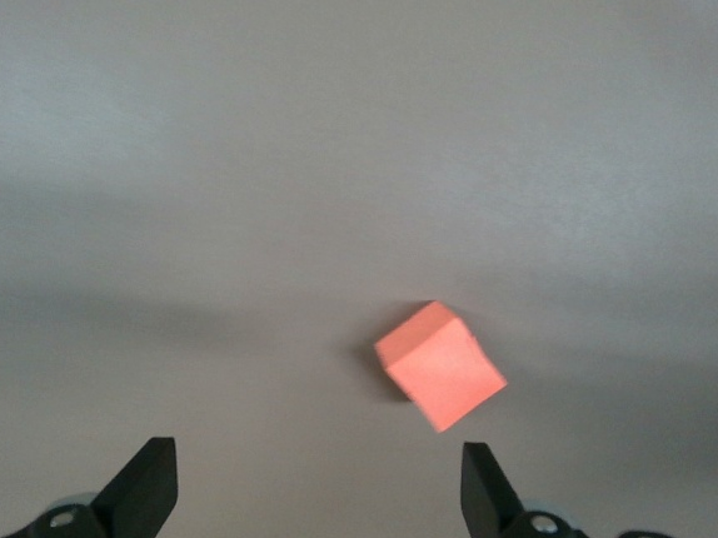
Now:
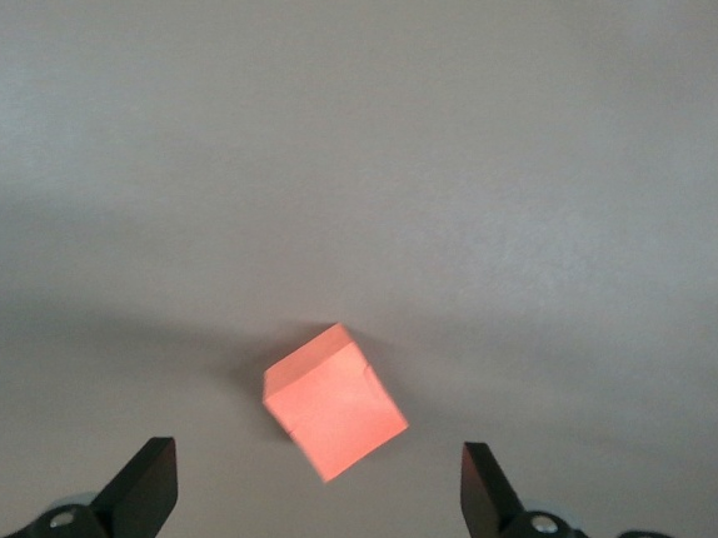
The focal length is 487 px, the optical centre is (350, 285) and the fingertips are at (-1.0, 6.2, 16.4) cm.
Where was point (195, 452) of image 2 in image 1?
[322, 415]
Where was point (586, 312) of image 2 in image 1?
[655, 276]
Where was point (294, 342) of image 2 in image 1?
[398, 318]
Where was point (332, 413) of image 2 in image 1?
[443, 377]
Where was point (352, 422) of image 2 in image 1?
[459, 383]
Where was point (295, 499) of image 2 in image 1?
[410, 449]
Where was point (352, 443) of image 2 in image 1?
[461, 400]
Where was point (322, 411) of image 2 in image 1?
[434, 375]
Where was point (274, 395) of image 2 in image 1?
[395, 364]
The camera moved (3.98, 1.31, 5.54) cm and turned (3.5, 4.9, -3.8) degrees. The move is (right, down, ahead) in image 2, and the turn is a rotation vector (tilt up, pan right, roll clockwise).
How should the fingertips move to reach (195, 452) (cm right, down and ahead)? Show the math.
Match in image 1: (322, 415)
Lens distortion: small
With the camera's turn undone = (322, 415) rotated by (-3.5, -4.9, 3.8) degrees = (269, 445)
Disparity in x = 269 - 195 = 74 px
Pixels from centre = 269 - 350 = -81 px
Depth = (focal length × move right - pixels from centre × move ahead) / disparity = (487 × 3.98 - (-81) × 5.54) / 74 = (1938.26 - (-448.74)) / 74 = 2387 / 74 = 32.3 cm
Right of the camera = (x - centre x) × depth / focal length = (195 - 350) × 32.3 / 487 = -10.3 cm
Down from the camera = (y - centre y) × depth / focal length = (452 - 285) × 32.3 / 487 = 11.1 cm
Offset = (right, down, depth) - fingertips = (-10.3, 11.1, 32.3) - (-1.0, 6.2, 16.4) = (-9.3, 4.9, 15.9) cm
Would the fingertips close on that exact spot? no
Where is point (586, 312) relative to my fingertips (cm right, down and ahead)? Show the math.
Match in image 1: (655, 276)
Lens distortion: small, but there's too little parallax to triangulate reliably
Depth by eye ≈ 35.1 cm
Right of the camera = (x - centre x) × depth / focal length = (586 - 350) × 35.1 / 487 = 17.0 cm
Down from the camera = (y - centre y) × depth / focal length = (312 - 285) × 35.1 / 487 = 1.9 cm
Offset = (right, down, depth) - fingertips = (17.0, 1.9, 35.1) - (-1.0, 6.2, 16.4) = (18.0, -4.3, 18.7) cm
Would the fingertips close on that exact spot? no
